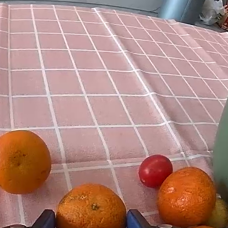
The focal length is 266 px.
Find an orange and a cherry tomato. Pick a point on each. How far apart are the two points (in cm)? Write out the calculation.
Orange: pixel (91, 224), depth ≈ 13.6 cm
Cherry tomato: pixel (155, 171), depth ≈ 20.5 cm
Gap across the image ≈ 5.5 cm
Depth gap = 20.5 - 13.6 = 6.9 cm
Total distance = √(gap across the image² + depth gap²) = √(5.5² + 6.9²) = 8.8 cm
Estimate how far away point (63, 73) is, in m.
0.290
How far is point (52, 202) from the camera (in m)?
0.190
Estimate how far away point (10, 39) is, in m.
0.315
